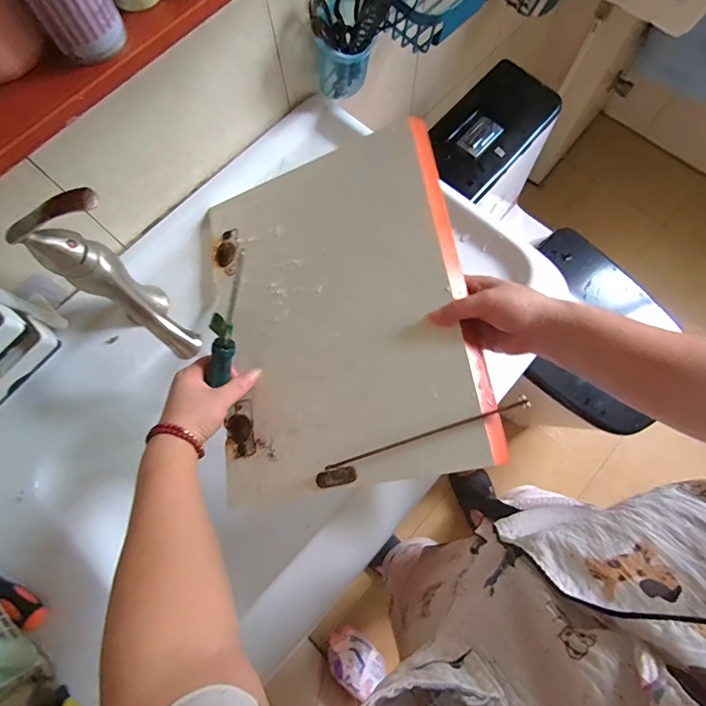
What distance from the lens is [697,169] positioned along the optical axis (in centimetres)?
144.5

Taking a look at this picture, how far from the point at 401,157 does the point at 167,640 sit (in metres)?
0.473

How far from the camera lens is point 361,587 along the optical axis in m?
1.190

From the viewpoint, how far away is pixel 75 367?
500 millimetres

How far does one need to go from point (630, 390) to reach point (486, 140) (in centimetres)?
55.4

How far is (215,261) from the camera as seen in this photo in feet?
1.724

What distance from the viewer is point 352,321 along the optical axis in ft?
1.426

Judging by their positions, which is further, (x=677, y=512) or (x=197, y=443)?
(x=197, y=443)

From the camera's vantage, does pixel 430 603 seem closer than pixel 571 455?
Yes

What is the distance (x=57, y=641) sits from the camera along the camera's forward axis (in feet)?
1.368

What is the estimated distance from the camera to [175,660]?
234 mm

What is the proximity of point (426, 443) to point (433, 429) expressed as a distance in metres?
0.016

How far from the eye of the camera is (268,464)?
0.435 meters

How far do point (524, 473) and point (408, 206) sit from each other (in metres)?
1.025

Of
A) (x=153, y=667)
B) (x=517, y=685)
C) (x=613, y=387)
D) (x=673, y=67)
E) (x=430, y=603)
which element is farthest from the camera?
(x=673, y=67)

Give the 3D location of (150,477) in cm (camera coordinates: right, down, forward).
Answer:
(-17.2, 10.6, 34.6)

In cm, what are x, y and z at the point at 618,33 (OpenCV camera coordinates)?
(75.3, -90.7, 115.3)

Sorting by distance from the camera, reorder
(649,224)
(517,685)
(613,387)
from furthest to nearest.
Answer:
(649,224) > (613,387) > (517,685)

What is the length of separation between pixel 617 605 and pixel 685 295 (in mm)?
1718

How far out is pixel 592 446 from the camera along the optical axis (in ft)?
4.125

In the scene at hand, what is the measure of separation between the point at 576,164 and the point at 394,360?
4.952 ft

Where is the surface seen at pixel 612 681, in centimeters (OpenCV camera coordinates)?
(11.0, 14.0, 17.4)

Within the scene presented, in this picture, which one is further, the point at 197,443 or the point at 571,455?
the point at 571,455
